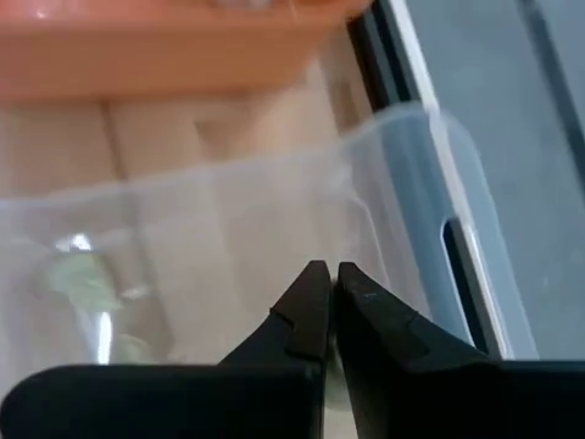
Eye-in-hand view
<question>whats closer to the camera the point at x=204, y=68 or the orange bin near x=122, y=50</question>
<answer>the orange bin near x=122, y=50</answer>
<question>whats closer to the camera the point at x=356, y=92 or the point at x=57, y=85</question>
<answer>the point at x=57, y=85</answer>
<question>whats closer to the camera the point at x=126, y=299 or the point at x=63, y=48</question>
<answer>the point at x=63, y=48</answer>
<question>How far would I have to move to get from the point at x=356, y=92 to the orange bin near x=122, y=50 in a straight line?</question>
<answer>12.7 centimeters</answer>
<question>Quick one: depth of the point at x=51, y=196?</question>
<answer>18.7 centimeters</answer>
